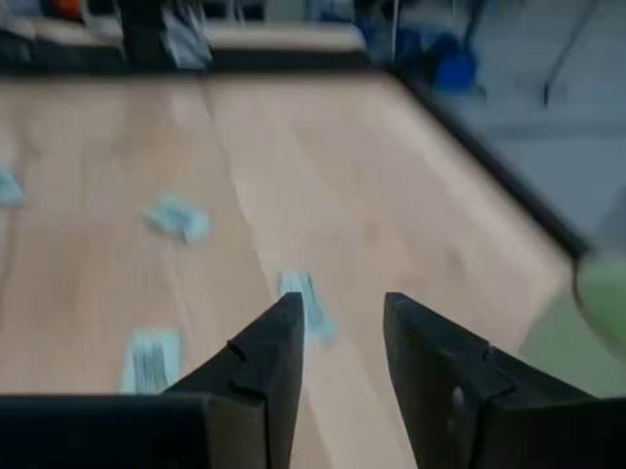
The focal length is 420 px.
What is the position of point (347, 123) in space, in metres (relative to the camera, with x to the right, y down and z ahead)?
(0.044, -0.143, 0.543)

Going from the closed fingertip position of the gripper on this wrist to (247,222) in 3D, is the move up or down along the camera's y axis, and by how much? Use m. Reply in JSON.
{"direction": "up", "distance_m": 0.030}

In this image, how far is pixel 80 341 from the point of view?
0.278m

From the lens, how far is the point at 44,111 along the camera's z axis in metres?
0.453

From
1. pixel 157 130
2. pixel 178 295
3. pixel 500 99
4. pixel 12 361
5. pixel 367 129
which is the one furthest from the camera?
pixel 500 99

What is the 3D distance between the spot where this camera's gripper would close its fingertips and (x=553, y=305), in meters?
0.211

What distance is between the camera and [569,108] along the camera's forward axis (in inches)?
109.77

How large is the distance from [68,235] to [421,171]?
0.368 metres

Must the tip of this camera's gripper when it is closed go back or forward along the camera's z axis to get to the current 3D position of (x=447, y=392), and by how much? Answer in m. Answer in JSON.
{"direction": "back", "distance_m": 0.039}

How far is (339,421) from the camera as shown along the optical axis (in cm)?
27.3

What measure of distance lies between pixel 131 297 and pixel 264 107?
12.51 inches

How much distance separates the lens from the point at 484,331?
13.62 inches

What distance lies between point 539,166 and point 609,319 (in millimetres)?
2229

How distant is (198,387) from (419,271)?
0.340 m

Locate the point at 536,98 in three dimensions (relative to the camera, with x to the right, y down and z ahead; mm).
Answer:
(1472, -899, 2818)

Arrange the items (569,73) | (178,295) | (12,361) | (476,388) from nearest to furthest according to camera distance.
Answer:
1. (476,388)
2. (12,361)
3. (178,295)
4. (569,73)

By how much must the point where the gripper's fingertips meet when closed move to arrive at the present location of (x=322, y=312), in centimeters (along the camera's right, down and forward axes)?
(0.0, 4.2, 22.1)

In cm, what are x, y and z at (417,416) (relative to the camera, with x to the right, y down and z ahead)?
(2.0, 3.6, 8.3)

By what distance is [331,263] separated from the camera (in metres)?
0.368

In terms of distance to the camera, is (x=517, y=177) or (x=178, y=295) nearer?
(x=178, y=295)

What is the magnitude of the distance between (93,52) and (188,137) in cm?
19.9

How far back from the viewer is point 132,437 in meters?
0.035

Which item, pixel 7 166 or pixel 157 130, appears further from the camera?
pixel 157 130

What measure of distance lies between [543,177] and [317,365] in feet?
7.167

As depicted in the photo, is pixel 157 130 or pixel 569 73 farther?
pixel 569 73

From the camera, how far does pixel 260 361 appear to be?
6.8cm

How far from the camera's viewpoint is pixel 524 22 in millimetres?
3930
